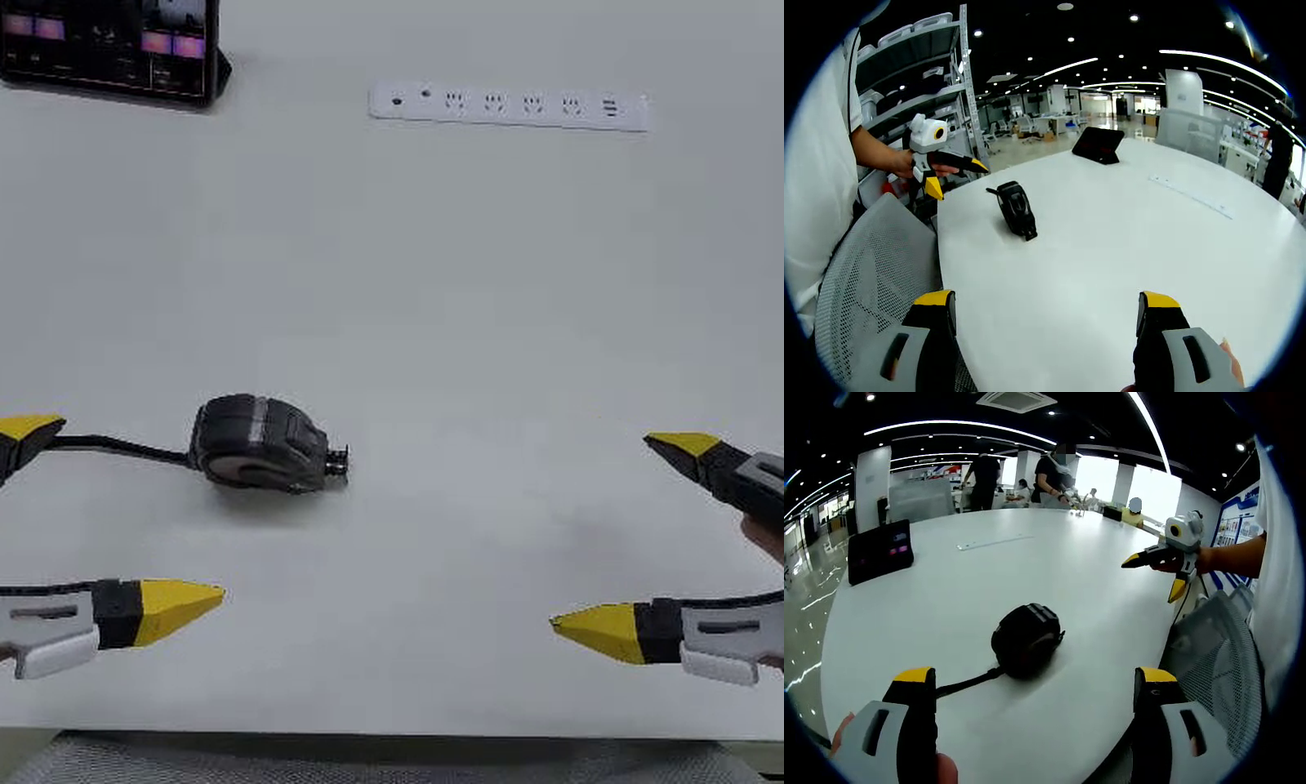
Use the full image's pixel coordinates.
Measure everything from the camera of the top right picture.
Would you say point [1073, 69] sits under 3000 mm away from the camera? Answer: no
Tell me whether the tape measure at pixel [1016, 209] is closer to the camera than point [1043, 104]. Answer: yes
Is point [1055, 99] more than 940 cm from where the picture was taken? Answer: no
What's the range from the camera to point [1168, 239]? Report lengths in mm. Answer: Around 245 mm.
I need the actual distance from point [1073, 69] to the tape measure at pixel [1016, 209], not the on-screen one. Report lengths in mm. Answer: The distance is about 6094 mm.
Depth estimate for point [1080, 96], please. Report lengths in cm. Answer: The camera is 494 cm from point [1080, 96].
